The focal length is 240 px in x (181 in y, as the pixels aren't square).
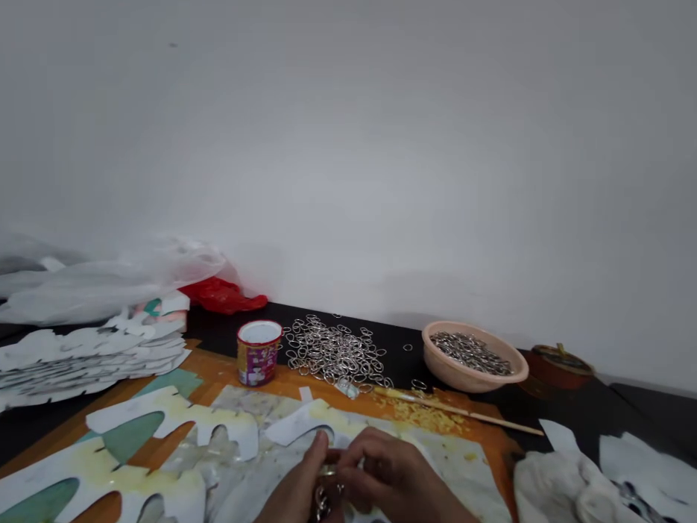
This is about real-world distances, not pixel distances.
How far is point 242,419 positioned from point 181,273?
0.431m

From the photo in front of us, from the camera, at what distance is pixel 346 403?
395mm

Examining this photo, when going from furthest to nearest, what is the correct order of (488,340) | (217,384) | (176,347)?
(488,340) → (176,347) → (217,384)

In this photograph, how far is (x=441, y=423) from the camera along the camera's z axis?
39.2 centimetres

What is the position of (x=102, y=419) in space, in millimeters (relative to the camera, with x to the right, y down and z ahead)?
(-337, 289, 295)

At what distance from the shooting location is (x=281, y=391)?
39.5 cm

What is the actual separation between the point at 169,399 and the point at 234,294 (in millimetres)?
316

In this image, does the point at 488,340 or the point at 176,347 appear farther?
the point at 488,340

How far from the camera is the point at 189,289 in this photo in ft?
1.769

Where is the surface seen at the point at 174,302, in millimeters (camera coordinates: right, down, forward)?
(-398, 124, 502)

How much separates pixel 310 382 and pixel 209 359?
0.664 ft

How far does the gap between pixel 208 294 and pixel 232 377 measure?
10.37 inches

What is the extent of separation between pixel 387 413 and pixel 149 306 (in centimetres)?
55.5

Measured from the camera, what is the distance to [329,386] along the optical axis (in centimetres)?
42.5

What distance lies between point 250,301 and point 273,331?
266 mm

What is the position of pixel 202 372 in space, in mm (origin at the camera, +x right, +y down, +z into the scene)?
(-263, 266, 402)

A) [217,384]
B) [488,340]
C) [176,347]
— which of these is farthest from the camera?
[488,340]

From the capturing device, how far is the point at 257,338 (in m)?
0.371

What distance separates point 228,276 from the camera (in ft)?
2.175

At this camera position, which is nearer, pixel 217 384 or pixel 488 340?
pixel 217 384

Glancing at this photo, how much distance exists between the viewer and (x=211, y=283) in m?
0.575

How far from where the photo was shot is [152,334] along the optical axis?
0.429 meters
